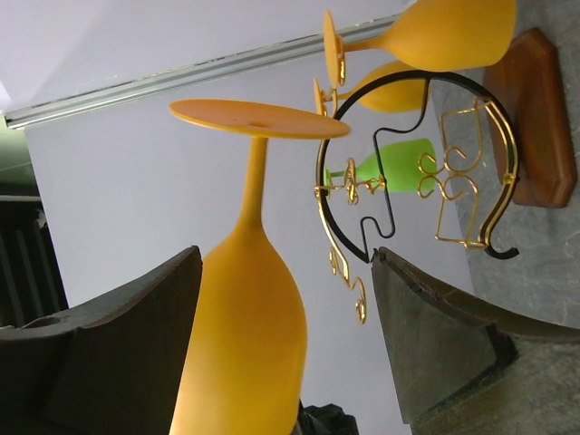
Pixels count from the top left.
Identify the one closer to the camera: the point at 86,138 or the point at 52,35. the point at 52,35
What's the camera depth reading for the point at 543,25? 39.9 centimeters
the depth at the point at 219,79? 81.7 centimeters
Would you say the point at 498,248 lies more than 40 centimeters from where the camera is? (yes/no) yes
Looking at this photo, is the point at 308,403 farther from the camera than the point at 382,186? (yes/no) yes
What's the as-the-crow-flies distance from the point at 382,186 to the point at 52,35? 56.3 centimeters
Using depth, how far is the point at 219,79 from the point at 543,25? 62.4 centimeters
